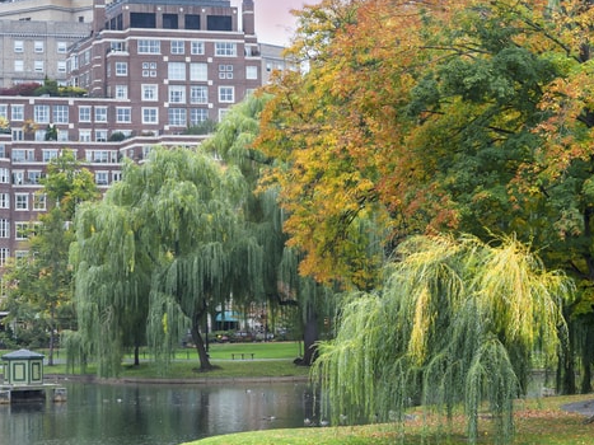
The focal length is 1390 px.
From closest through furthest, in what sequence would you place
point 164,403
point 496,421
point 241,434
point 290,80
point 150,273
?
point 496,421
point 241,434
point 290,80
point 164,403
point 150,273

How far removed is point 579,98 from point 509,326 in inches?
239

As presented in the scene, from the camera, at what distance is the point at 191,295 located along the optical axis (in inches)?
2806

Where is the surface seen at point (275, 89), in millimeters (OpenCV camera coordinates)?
(-761, -4682, 48842)

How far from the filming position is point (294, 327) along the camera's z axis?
79841mm

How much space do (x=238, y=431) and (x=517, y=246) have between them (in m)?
14.3

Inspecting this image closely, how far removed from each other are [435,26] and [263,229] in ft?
122

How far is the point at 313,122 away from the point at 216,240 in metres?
25.2

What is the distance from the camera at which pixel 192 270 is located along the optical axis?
233 ft

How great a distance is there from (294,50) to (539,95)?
1305 cm

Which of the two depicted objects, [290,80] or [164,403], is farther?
[164,403]

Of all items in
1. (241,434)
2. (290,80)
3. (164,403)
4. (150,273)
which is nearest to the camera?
(241,434)

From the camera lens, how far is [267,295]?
239 feet

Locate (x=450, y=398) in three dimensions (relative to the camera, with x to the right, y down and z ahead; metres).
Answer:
(3.58, 4.09, 32.76)

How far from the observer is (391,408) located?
33.8 metres

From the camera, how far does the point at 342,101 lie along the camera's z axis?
136 feet

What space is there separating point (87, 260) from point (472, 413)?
42852 mm

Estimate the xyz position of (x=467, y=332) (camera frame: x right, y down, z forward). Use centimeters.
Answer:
(398, 256, 3281)

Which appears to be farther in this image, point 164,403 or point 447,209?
point 164,403

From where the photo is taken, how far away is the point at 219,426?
4741 cm

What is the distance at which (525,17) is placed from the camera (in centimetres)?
3648

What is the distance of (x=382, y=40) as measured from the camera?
121 feet
